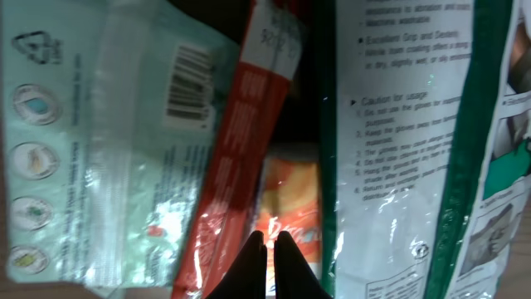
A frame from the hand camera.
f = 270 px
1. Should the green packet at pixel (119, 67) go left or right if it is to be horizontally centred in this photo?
Right.
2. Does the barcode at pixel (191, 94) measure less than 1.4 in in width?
Yes.
